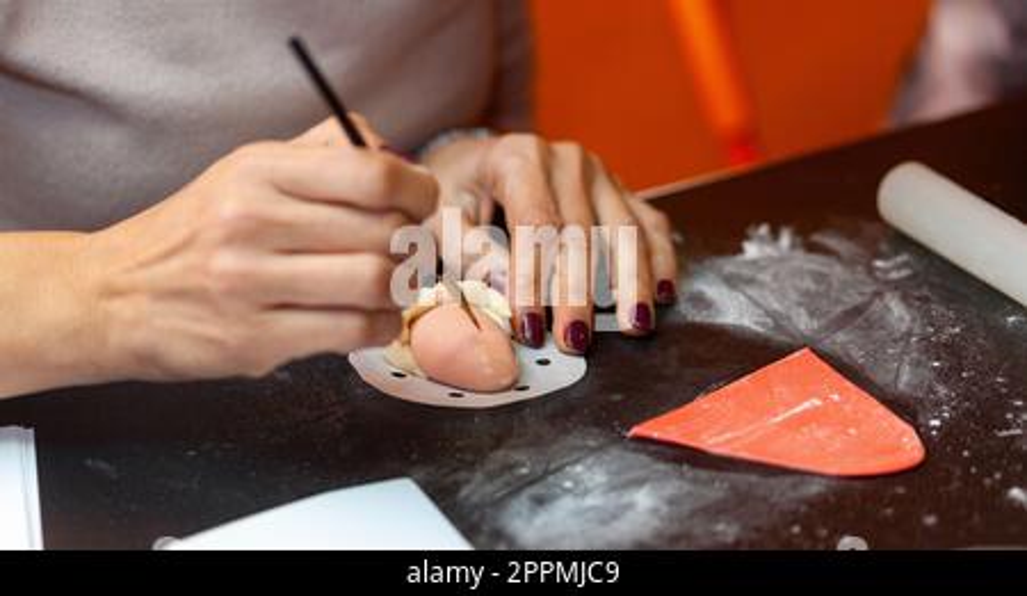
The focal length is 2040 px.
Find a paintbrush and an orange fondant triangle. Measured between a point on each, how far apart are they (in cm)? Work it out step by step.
Paintbrush: pixel (357, 140), depth ≈ 71.5 cm
Orange fondant triangle: pixel (793, 423), depth ≈ 77.4 cm
Gap across the image ≈ 19.1 cm
Depth gap = 77.4 - 71.5 = 5.9 cm
Distance = sqrt(gap across the image^2 + depth gap^2) = sqrt(19.1^2 + 5.9^2) = 20.0 cm
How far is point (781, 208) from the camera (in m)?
0.965
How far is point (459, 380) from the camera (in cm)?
79.6
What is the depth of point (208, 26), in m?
0.902
